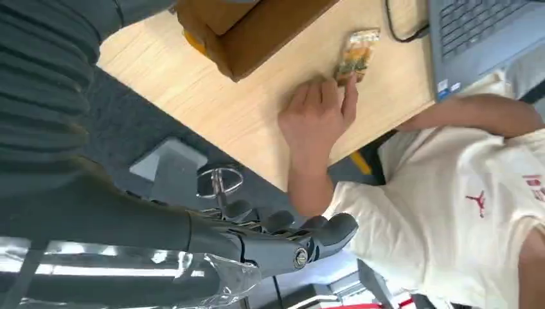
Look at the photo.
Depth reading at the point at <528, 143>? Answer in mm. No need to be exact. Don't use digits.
Six hundred sixty-one millimetres

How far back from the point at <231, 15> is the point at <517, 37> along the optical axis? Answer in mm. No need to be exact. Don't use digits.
Two hundred thirty-three millimetres

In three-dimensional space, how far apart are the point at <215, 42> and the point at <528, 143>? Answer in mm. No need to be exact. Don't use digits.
Seven hundred ninety-three millimetres

